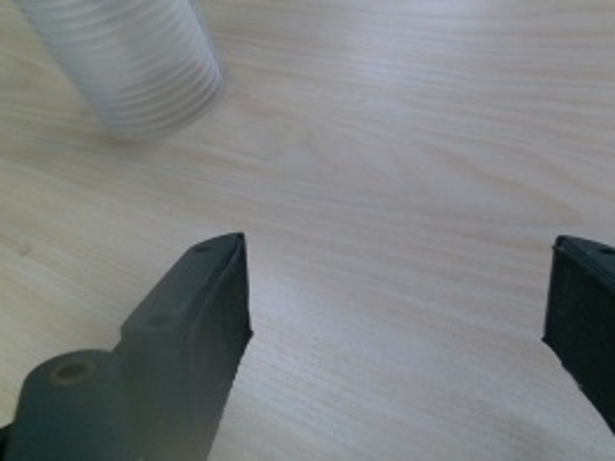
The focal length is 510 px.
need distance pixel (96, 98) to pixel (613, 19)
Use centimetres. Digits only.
24.5
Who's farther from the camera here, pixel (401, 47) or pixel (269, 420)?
pixel (401, 47)
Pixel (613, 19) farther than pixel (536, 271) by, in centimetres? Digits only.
6.9
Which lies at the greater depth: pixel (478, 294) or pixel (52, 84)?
pixel (52, 84)
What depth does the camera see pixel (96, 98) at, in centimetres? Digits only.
24.4
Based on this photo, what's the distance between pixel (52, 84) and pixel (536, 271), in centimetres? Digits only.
29.4
